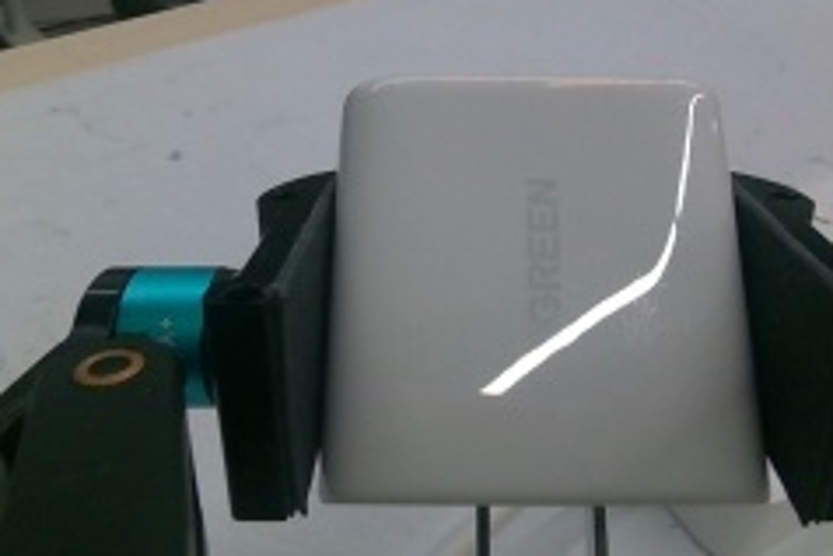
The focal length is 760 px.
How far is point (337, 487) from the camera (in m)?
0.085
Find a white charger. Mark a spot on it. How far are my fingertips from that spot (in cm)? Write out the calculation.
Where the fingertips would meet: pixel (523, 273), depth ≈ 11.4 cm
White charger: pixel (544, 354), depth ≈ 8.8 cm
Ahead = object depth - fingertip depth = 8.8 - 11.4 = -2.6 cm
Right of the fingertips ≈ 0.0 cm
Down from the fingertips ≈ 0.8 cm
Total distance = √(ahead² + right² + down²) = √((-2.6)² + 0.0² + 0.8²) = 2.7 cm
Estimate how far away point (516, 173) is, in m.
0.095
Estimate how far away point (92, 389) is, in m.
0.067
